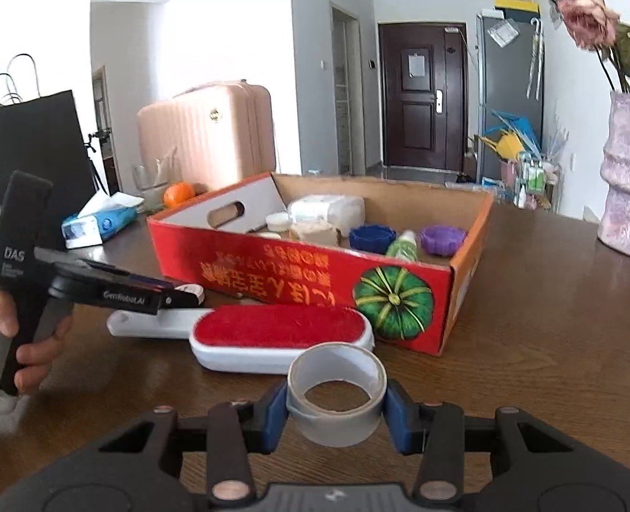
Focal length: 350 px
Q: Please tell me the depth of the spot at pixel (415, 161) as seen from the camera. Use cm. Number only.
A: 455.0
Q: How far is the spot at pixel (611, 211) located from the spot at pixel (398, 324) in cm? Number only.
A: 42.1
Q: How much distance separates the camera from the spot at pixel (221, 243) in cm? Number only.
A: 29.5
Q: Am I right that the spot at pixel (398, 324) is closer to the camera than the spot at pixel (611, 211), or not? Return a boolean.
A: True
Q: depth from camera for the spot at pixel (459, 128)
Use cm. Number only.
A: 408.7
Q: Need to know how much deeper the spot at pixel (324, 341) is than the spot at pixel (373, 372). Use cm. Number only.
A: 8.3
Q: what is distance between the spot at pixel (373, 372) and the spot at pixel (221, 243)
Use cm. Number only.
A: 20.3
